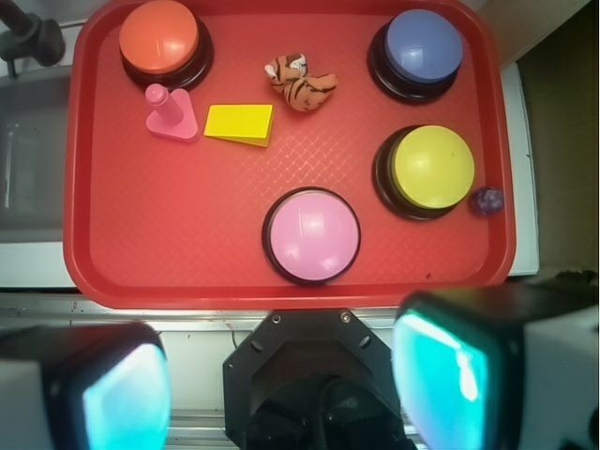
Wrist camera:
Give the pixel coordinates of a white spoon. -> Not found.
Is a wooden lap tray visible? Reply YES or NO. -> NO.
Camera distance of the point at (487, 74), in m? -> 0.284 metres.
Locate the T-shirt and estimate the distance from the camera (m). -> No T-shirt in this image.
From the camera, how far is the red tray located at (170, 235), in m? -> 0.284 metres.
Give the pixel coordinates of the pink button. -> (311, 235)
